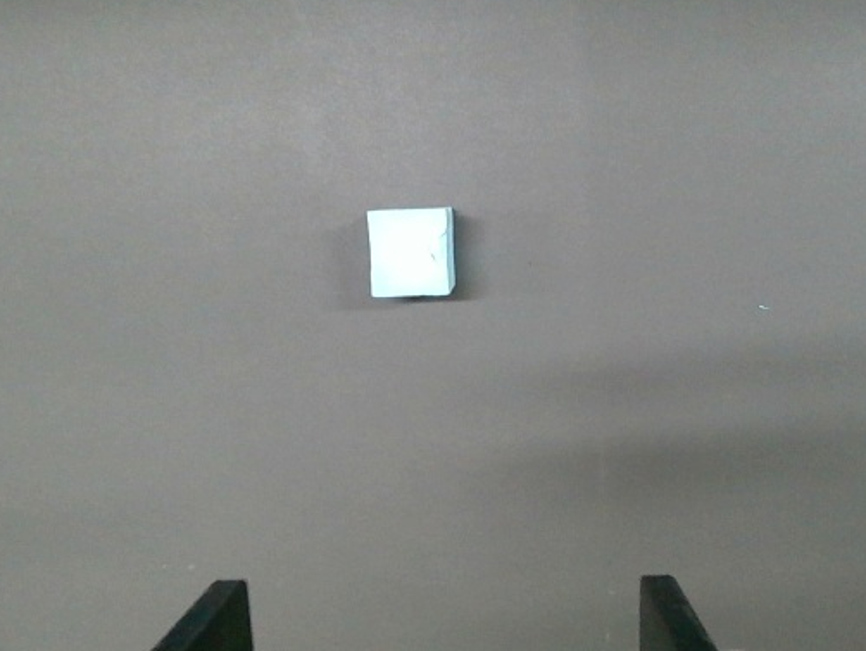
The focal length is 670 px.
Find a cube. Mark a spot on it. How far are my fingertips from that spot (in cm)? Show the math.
Where the fingertips would meet: pixel (448, 621), depth ≈ 16.4 cm
Cube: pixel (409, 239), depth ≈ 51.1 cm
Ahead = object depth - fingertip depth = 51.1 - 16.4 = 34.7 cm
Right of the fingertips ≈ -5.1 cm
Down from the fingertips ≈ -16.1 cm
Straight-line distance = sqrt(ahead^2 + right^2 + down^2) = sqrt(34.7^2 + (-5.1)^2 + (-16.1)^2) = 38.6 cm
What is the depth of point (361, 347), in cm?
56.0
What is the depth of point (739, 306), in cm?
54.5
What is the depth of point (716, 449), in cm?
57.3
